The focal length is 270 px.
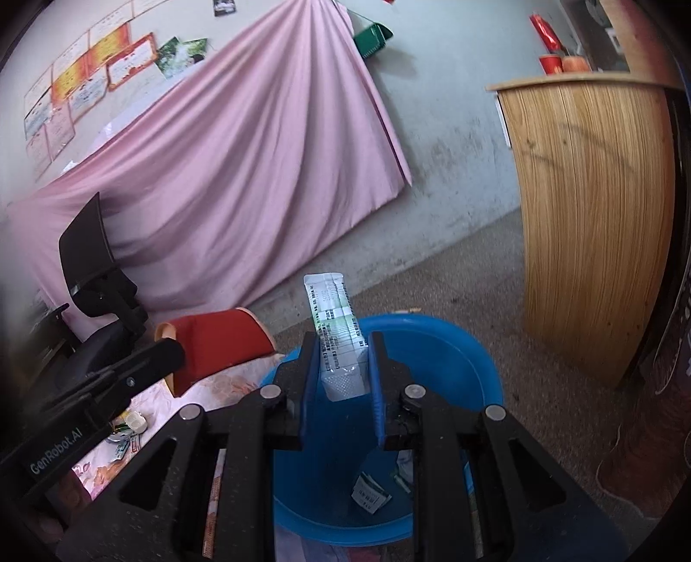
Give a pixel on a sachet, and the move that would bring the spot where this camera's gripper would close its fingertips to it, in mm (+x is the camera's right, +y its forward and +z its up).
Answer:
[334, 328], offset (-4, -4, 11)

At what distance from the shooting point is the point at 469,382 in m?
0.23

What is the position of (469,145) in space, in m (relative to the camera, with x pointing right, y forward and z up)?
(0.702, 1.197, 0.706)

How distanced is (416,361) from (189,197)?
0.97m

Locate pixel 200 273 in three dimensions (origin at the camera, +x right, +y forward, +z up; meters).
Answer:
(-0.578, 0.984, 0.006)

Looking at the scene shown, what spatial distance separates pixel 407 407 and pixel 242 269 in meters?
1.05

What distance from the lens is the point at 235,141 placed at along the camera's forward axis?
2.831 feet

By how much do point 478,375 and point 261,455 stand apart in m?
0.22

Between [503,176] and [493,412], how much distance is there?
1710 mm

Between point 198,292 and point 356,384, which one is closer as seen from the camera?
point 356,384

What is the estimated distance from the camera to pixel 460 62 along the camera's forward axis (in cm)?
101.0

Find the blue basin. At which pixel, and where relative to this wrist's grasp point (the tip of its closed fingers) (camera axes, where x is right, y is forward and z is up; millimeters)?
(467, 346), offset (126, 110, -35)

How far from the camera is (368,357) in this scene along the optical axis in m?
0.11

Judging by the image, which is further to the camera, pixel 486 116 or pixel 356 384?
pixel 486 116

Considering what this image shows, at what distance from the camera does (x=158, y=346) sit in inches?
4.55

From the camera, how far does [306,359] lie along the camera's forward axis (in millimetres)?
97

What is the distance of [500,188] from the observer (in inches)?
52.91

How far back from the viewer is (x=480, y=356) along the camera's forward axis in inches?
8.64

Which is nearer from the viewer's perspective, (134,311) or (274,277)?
(134,311)
